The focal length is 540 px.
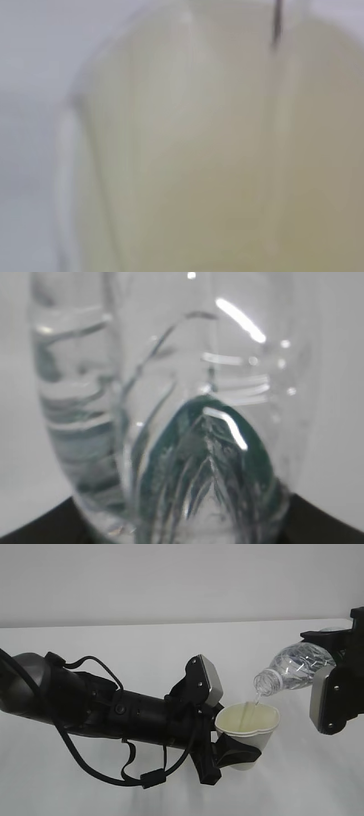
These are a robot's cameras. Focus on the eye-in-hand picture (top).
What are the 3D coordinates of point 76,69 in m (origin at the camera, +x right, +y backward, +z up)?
(-0.058, -0.307, 0.037)

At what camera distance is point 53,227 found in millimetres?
232

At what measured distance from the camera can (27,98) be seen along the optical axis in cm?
28.9

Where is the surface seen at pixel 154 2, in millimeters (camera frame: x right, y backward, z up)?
(-17, -348, 85)

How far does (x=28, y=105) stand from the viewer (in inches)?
11.23

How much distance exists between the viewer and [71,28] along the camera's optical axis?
0.334 meters

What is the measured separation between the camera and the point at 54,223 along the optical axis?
23.0 cm

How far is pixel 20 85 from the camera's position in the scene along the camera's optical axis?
0.971 ft

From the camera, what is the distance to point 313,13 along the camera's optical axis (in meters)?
0.336

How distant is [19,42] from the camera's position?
12.67 inches

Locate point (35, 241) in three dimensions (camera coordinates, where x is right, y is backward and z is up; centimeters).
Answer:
(-5.9, -22.9, -4.3)

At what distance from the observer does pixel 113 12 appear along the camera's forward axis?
346mm
